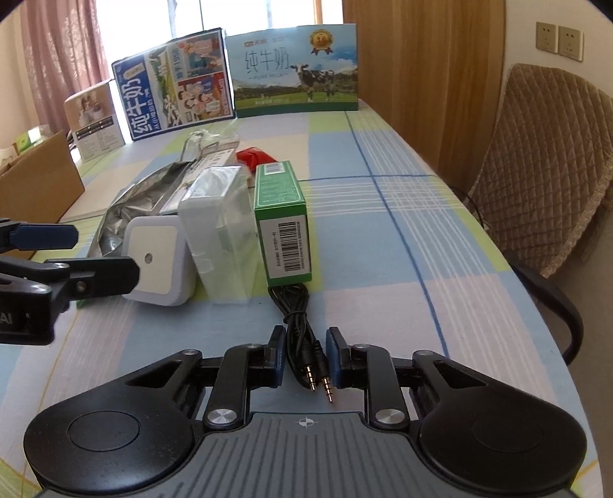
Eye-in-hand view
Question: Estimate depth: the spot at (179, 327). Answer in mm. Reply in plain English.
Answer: The depth of the spot at (179, 327) is 188 mm.

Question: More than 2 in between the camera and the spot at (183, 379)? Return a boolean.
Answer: True

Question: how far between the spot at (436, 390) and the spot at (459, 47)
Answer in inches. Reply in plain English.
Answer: distance from the spot at (436, 390) to the spot at (459, 47) is roughly 34.5 in

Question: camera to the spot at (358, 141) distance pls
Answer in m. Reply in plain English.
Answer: The estimated depth of the spot at (358, 141) from the camera is 0.414 m.

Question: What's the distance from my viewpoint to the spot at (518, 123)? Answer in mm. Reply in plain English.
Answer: The range from the camera to the spot at (518, 123) is 522 mm.

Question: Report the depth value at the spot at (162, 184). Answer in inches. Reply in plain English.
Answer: The depth of the spot at (162, 184) is 10.5 in.

